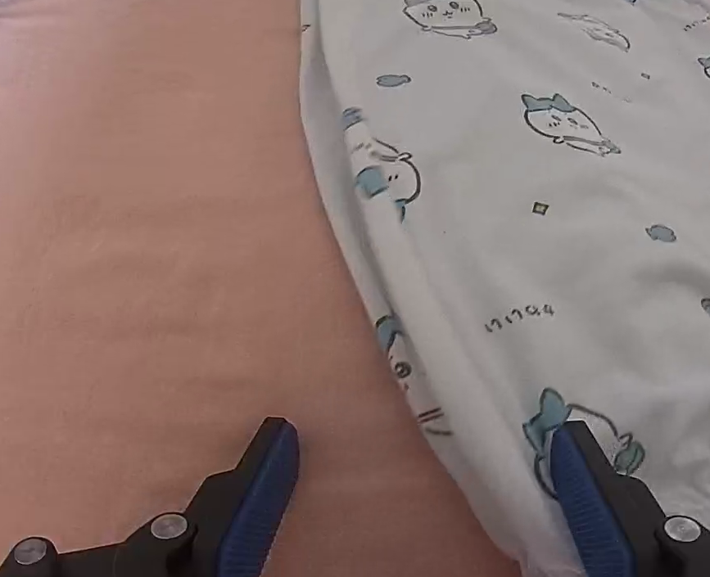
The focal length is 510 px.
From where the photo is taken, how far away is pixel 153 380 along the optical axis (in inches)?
4.82

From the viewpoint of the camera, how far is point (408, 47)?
189 millimetres

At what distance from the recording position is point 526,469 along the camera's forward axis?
107 millimetres

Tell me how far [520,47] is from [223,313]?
0.170 m

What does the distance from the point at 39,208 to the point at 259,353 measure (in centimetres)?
9.4

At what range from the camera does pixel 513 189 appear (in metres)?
0.154

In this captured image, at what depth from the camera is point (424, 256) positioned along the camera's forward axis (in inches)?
5.50

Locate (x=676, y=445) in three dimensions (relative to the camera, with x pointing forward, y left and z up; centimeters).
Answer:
(11.4, -8.8, -4.4)

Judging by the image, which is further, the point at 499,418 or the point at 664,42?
the point at 664,42

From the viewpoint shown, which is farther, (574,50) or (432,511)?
(574,50)

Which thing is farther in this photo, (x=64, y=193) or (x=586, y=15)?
(x=586, y=15)

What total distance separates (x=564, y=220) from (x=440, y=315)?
0.057 metres

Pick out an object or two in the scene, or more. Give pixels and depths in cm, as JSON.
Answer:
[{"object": "pink bed sheet", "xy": [84, 228], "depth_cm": 14.2}]

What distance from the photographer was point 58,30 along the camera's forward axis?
0.191 m

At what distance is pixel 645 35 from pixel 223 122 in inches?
9.14

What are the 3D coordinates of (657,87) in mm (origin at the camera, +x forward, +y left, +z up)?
(197, -143, 99)

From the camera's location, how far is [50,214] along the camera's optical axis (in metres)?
0.143

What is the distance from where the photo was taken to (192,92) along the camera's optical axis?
17.2cm
